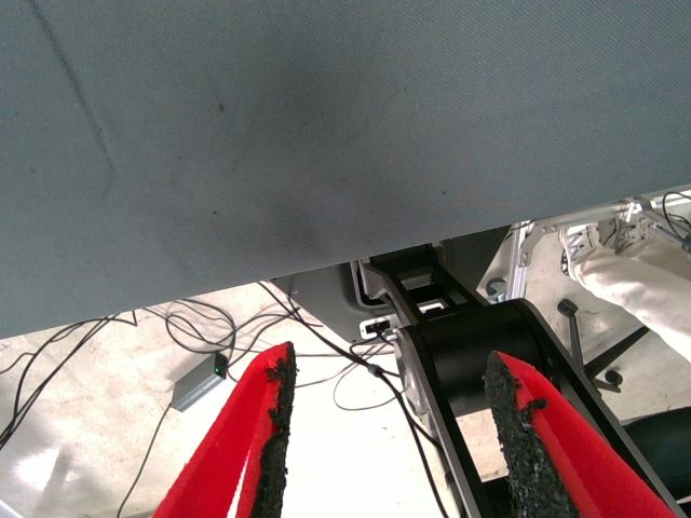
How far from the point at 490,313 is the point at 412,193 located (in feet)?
1.17

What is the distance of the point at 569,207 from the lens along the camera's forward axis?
21.8 cm

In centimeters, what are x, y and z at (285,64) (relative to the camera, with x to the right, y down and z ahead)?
(-2.5, -7.4, 15.6)

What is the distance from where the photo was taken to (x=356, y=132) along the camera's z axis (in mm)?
175

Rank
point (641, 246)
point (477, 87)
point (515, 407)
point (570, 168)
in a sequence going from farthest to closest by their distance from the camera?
point (641, 246)
point (570, 168)
point (477, 87)
point (515, 407)

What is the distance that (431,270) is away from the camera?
79.3cm

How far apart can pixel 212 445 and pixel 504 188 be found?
0.18 m

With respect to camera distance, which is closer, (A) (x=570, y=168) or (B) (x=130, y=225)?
(B) (x=130, y=225)

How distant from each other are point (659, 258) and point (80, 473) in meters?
2.07

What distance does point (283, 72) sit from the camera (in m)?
0.16

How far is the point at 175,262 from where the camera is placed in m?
0.19

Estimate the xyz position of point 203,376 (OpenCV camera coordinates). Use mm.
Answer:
(-468, 355, 1314)

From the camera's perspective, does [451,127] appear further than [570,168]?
No

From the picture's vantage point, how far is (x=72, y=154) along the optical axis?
15.8 cm

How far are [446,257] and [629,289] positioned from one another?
0.64 meters

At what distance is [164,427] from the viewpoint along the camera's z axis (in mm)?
1483

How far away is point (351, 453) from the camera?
1760mm

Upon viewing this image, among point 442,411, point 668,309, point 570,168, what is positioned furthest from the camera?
point 668,309

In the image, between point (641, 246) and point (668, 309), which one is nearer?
point (668, 309)

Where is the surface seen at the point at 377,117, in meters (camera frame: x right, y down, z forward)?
(0.010, -0.060, 0.173)

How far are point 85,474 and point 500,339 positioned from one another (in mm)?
1727

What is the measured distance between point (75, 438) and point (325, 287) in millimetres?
1183

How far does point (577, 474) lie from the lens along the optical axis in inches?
2.56
